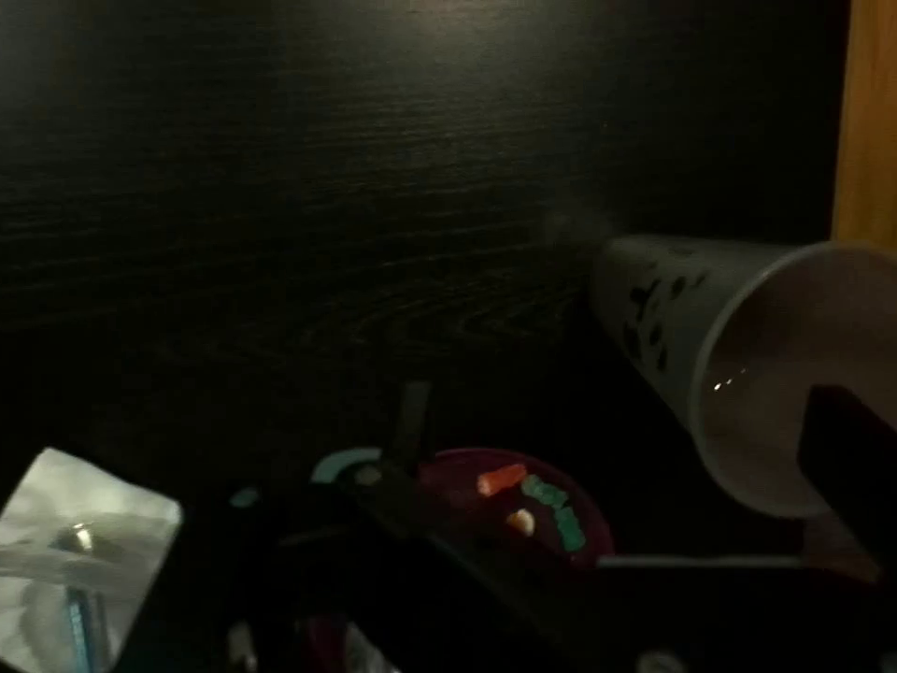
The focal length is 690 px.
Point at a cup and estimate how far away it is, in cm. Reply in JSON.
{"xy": [785, 305], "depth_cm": 30.5}
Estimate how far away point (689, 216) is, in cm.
39.3
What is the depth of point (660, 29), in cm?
36.1
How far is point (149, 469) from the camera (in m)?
0.377
